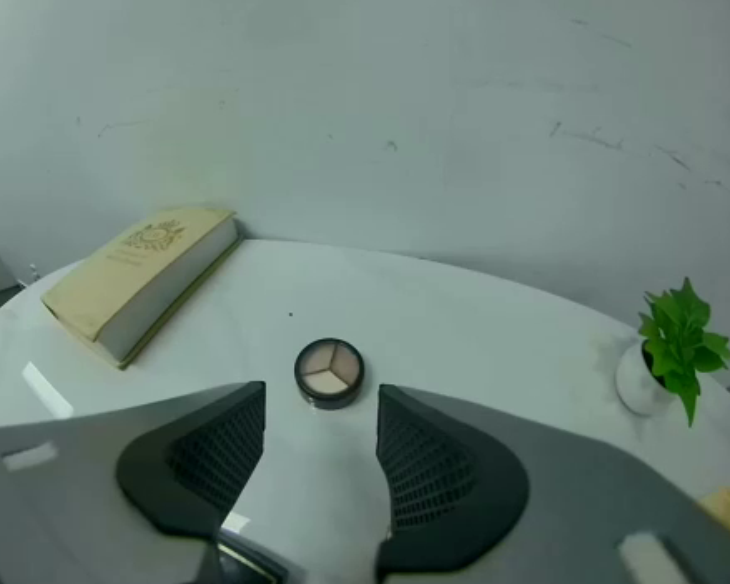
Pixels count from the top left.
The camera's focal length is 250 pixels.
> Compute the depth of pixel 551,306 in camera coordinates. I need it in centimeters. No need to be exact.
25
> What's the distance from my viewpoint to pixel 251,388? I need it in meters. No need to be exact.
0.09
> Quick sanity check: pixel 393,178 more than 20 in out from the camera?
no
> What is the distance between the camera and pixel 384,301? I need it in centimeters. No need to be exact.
25
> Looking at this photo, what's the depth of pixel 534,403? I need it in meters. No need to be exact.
0.18
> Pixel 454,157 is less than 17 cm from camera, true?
no
